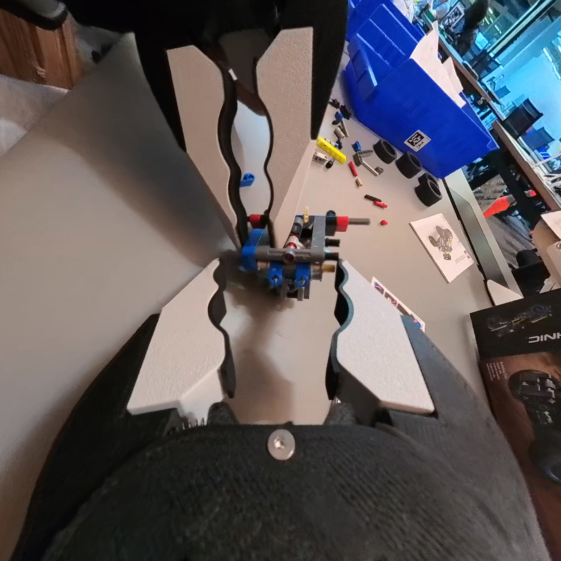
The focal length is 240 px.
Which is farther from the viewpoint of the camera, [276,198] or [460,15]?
[460,15]

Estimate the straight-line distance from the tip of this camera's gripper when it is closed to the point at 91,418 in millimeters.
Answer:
116

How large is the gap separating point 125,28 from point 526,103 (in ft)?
16.294

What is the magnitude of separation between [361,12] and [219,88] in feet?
2.467

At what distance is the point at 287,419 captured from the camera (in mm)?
147

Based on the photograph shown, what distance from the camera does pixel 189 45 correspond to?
10.6cm

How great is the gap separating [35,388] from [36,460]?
0.088 ft

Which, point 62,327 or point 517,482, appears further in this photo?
point 62,327

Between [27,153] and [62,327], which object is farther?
[27,153]

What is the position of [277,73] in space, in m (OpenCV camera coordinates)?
(-0.001, -0.092, 0.105)

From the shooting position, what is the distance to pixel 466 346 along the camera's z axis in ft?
0.965

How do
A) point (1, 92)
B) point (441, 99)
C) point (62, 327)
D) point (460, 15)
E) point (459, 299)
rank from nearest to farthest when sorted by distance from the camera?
point (62, 327), point (1, 92), point (459, 299), point (441, 99), point (460, 15)

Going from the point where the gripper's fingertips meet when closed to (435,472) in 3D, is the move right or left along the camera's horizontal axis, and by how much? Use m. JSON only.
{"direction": "right", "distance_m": 0.030}

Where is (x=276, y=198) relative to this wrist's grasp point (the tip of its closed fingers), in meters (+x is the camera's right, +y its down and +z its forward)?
(-0.002, -0.029, -0.027)

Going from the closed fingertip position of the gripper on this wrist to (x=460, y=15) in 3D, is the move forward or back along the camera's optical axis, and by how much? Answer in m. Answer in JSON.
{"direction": "forward", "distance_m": 3.173}

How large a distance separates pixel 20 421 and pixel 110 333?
0.043 metres

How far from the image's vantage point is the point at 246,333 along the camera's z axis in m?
0.156

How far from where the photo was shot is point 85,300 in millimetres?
119

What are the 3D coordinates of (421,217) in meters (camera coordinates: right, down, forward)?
(0.235, -0.106, 0.393)

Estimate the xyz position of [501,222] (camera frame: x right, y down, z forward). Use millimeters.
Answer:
(3702, -973, 3947)

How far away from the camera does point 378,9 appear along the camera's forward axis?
43.6 centimetres

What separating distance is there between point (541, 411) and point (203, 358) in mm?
336

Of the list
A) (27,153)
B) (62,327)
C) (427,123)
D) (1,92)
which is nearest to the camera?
(62,327)

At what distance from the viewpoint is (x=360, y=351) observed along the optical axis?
0.075 meters

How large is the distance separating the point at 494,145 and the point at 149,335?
0.663 m

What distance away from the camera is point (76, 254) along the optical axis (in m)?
0.126

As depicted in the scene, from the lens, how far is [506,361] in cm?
26.8
